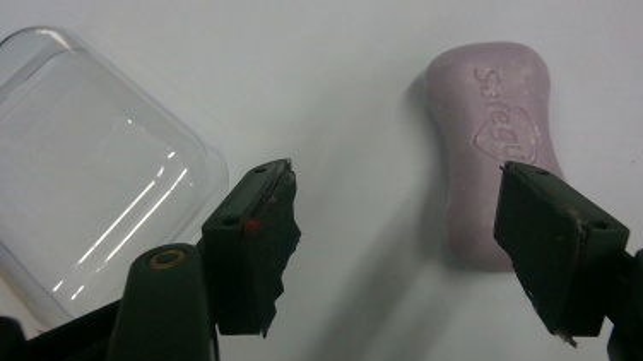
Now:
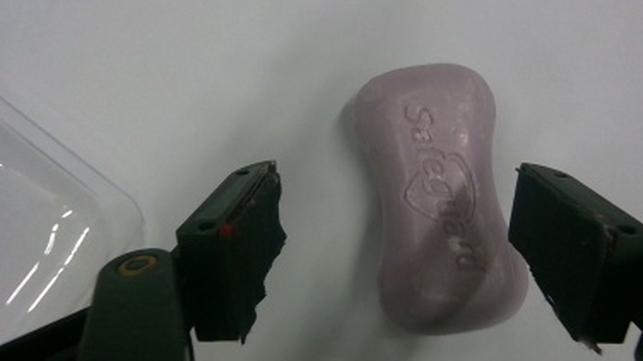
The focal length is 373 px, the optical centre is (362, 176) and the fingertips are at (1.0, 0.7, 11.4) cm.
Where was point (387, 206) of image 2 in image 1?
[455, 153]
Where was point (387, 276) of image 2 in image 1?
[455, 213]
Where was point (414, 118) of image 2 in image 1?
[483, 78]
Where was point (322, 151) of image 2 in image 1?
[391, 117]
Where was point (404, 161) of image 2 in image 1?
[473, 113]
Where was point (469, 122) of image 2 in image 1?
[530, 83]
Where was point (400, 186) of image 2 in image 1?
[470, 133]
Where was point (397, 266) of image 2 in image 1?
[466, 203]
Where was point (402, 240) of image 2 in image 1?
[471, 180]
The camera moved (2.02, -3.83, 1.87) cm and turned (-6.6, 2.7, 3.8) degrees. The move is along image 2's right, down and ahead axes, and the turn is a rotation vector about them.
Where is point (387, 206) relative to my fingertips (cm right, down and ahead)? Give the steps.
In image 1: (455, 153)
Lens distortion: small
Without the rotation = (455, 153) rotated by (6.6, -2.7, -3.8) degrees = (435, 104)
Disparity in y = 104 - 206 = -102 px
Pixels from centre = 104 - 176 = -72 px
Depth = (focal length × move down - pixels from centre × move ahead) / disparity = (373 × (-3.83) - (-72) × 1.87) / (-102) = (-1428.59 - (-134.64)) / (-102) = -1293.95 / (-102) = 12.7 cm
Right of the camera = (x - centre x) × depth / focal length = (387 - 362) × 12.7 / 373 = 0.9 cm
Down from the camera = (y - centre y) × depth / focal length = (206 - 176) × 12.7 / 373 = 1.0 cm
From the fingertips = (right, down, depth) - fingertips = (0.9, 1.0, 12.7) - (1.0, 0.7, 11.4) = (-0.1, 0.3, 1.3) cm
Would the fingertips close on that exact spot? maybe
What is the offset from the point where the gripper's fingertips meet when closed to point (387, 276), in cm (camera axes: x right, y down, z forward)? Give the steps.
In image 1: (455, 213)
Lens distortion: small
Without the rotation = (455, 213) rotated by (6.6, -2.7, -3.8) degrees = (437, 164)
Disparity in y = 164 - 276 = -112 px
Pixels from centre = 164 - 176 = -12 px
Depth = (focal length × move down - pixels from centre × move ahead) / disparity = (373 × (-3.83) - (-12) × 1.87) / (-112) = (-1428.59 - (-22.44)) / (-112) = -1406.15 / (-112) = 12.6 cm
Right of the camera = (x - centre x) × depth / focal length = (387 - 362) × 12.6 / 373 = 0.8 cm
Down from the camera = (y - centre y) × depth / focal length = (276 - 176) × 12.6 / 373 = 3.4 cm
From the fingertips = (right, down, depth) - fingertips = (0.8, 3.4, 12.6) - (1.0, 0.7, 11.4) = (-0.2, 2.7, 1.2) cm
Would the fingertips close on that exact spot? no
